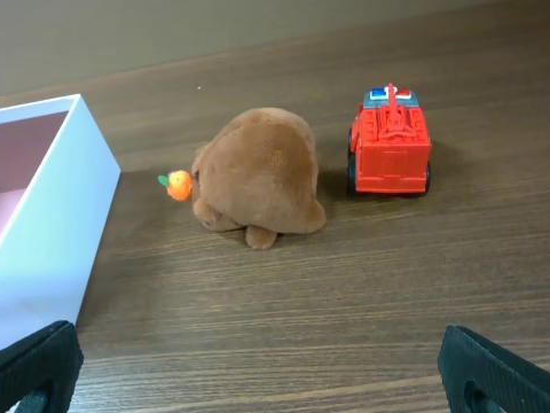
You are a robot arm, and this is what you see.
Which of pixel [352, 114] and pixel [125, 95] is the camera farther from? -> pixel [125, 95]
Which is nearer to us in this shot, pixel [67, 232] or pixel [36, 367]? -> pixel [36, 367]
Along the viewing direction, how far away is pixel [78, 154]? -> 300 mm
